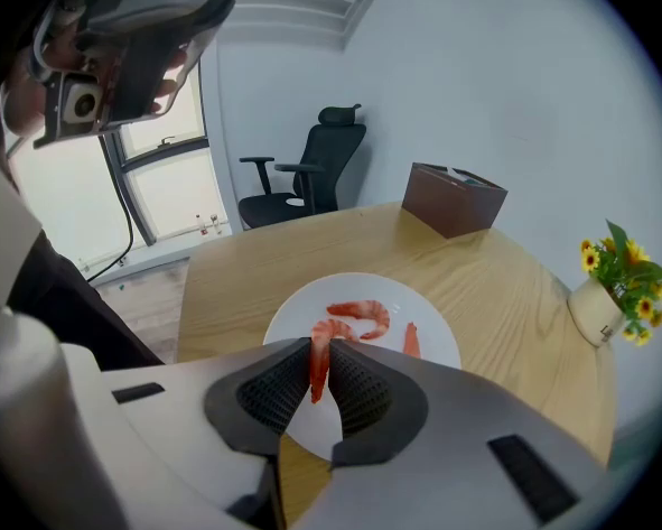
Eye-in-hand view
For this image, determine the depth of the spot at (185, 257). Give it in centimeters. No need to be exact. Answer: The depth is 144 centimetres.
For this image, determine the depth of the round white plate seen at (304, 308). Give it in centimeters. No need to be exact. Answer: The depth is 15 centimetres.
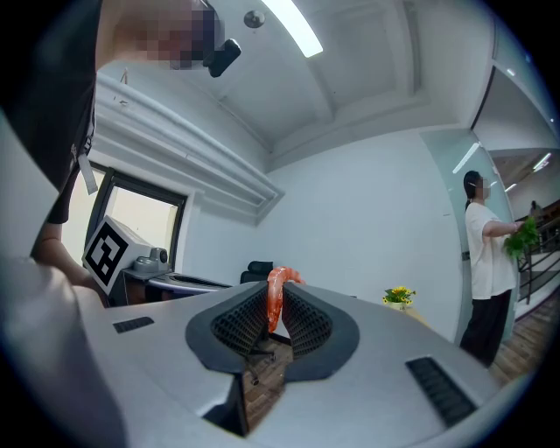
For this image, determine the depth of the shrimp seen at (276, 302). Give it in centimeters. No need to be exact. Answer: The depth is 10 centimetres.
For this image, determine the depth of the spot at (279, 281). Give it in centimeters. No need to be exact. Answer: The depth is 11 centimetres.
